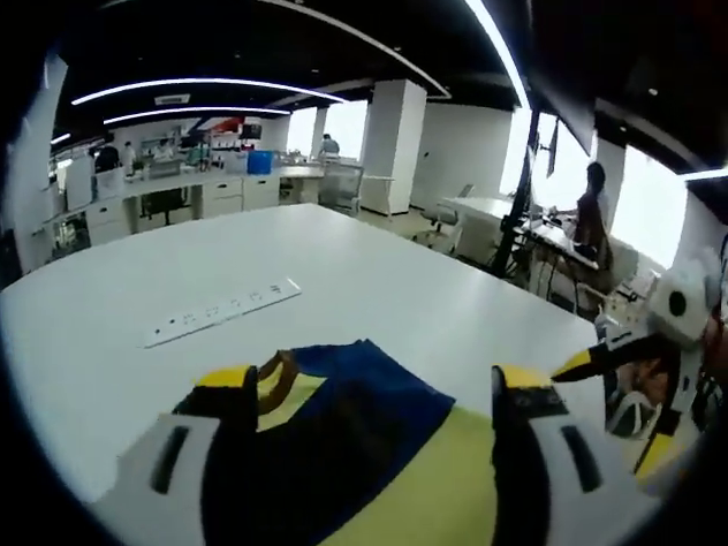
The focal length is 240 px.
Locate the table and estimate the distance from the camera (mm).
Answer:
[374,273], 536 mm

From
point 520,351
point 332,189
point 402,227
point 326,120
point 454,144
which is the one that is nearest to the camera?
point 520,351

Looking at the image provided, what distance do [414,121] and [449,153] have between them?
1099 millimetres

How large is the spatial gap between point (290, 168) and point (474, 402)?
3376 mm

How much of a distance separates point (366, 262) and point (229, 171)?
266.7 cm

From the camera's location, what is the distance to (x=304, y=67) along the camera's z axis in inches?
131.25

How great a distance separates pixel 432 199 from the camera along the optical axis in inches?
196.84

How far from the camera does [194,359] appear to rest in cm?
24.7

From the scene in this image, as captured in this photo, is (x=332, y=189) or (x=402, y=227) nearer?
(x=332, y=189)

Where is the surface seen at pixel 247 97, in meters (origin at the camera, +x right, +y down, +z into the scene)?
(-3.204, -4.684, 4.711)

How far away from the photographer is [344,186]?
2.583 meters

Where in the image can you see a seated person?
[593,211]

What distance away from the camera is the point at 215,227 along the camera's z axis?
67.9 cm

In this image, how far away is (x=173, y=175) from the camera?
216.9 centimetres

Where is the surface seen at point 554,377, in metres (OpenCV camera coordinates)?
(0.186, 0.104, 0.168)

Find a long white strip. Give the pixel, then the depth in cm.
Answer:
(225, 310), 34.8 cm

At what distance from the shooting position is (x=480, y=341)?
36.0cm

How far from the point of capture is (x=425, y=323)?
394mm

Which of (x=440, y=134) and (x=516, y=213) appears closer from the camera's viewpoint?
(x=516, y=213)

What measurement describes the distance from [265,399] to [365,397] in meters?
0.111
